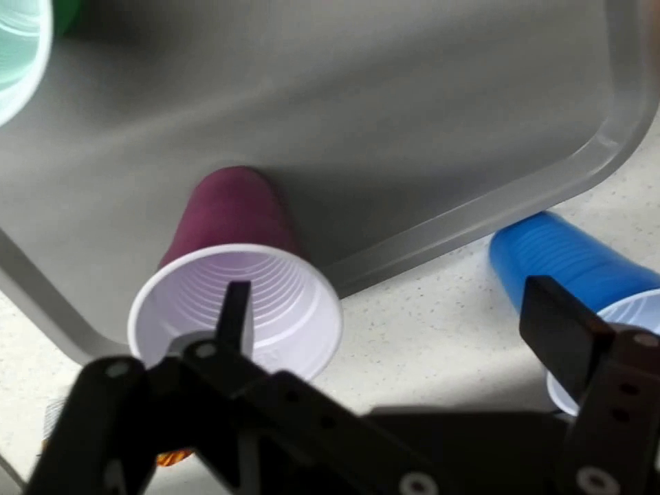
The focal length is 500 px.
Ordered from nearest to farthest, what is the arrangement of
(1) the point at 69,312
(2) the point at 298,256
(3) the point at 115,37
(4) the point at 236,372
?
(4) the point at 236,372, (2) the point at 298,256, (3) the point at 115,37, (1) the point at 69,312

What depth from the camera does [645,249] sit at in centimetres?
40.4

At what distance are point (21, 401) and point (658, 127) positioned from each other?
497 millimetres

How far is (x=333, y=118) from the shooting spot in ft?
0.984

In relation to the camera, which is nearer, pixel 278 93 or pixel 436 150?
pixel 278 93

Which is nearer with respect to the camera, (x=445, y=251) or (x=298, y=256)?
(x=298, y=256)

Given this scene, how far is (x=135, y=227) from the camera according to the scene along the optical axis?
0.313 metres

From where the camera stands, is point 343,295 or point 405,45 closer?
point 405,45

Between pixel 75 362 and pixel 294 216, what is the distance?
0.201 metres

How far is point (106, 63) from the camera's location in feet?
0.854

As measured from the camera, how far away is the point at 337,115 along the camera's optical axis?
0.299 metres

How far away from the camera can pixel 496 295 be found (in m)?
0.402

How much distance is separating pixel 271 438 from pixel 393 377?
35.7 centimetres

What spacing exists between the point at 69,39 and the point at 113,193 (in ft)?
0.291

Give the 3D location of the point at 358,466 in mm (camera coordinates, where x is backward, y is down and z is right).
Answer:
(-74, 32, 4)

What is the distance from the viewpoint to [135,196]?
30.2cm

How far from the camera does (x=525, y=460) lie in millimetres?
85

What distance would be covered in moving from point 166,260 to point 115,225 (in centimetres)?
12.2

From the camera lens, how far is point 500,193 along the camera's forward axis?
0.346 metres

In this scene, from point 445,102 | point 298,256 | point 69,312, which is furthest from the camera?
point 69,312

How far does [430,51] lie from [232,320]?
0.732 ft

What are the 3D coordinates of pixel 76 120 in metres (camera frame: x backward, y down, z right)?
(-0.272, -0.071, -0.143)

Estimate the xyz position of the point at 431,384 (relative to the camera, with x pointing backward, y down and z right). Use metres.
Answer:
(-0.444, 0.119, 0.087)
